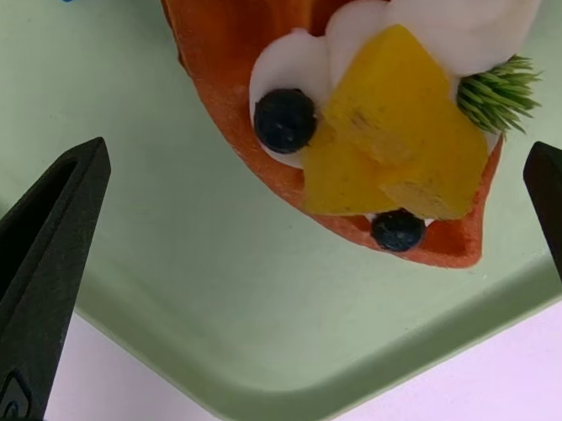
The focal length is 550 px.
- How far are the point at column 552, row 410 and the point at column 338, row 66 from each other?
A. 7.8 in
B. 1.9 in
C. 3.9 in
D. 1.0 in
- A.
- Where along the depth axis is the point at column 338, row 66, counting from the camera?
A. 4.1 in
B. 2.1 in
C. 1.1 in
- A.
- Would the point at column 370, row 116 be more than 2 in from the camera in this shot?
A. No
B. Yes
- B.
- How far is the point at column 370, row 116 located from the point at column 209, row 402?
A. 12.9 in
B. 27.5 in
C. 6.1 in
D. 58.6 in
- C.
